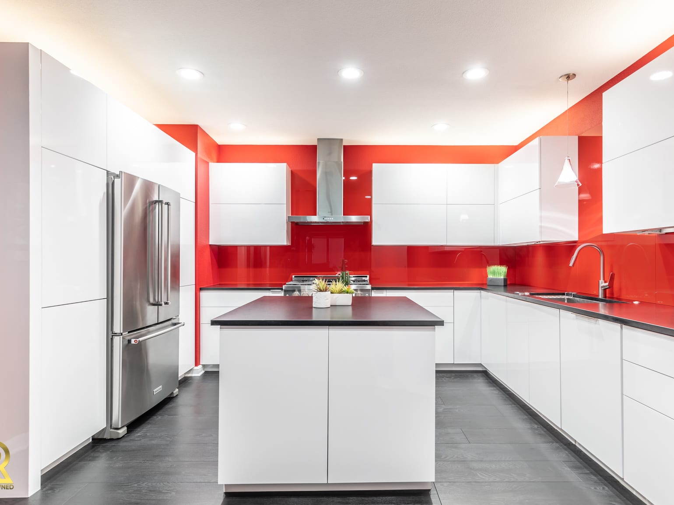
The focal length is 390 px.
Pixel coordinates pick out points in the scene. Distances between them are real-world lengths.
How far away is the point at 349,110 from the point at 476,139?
5.90 feet

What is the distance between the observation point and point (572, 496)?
1978 millimetres

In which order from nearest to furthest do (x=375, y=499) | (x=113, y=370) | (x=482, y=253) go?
(x=375, y=499) < (x=113, y=370) < (x=482, y=253)

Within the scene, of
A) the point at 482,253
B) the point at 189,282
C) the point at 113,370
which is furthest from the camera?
the point at 482,253

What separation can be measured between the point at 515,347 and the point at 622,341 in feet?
4.70

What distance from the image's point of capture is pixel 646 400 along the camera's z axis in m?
1.78

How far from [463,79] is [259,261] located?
122 inches

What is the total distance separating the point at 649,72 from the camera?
2140 millimetres

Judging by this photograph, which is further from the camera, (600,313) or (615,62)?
(615,62)

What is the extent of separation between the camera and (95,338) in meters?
2.54

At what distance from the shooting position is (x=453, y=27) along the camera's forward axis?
235 centimetres

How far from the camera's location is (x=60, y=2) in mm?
2190

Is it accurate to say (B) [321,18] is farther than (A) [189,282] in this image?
No

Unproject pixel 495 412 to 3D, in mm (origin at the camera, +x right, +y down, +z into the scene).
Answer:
(1268, 1282, 3100)

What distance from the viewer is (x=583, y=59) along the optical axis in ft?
8.79

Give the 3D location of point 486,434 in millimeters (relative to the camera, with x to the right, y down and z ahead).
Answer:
(1041, 1269, 2702)

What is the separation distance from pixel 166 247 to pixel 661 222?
11.1 feet

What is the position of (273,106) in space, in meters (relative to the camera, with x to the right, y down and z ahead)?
(-0.59, -1.36, 3.66)

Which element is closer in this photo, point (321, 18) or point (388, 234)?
point (321, 18)

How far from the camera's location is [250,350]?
1.96 m

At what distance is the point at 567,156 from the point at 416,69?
1606 mm

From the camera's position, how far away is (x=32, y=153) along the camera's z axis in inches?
79.6

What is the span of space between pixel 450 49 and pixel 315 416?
2433mm
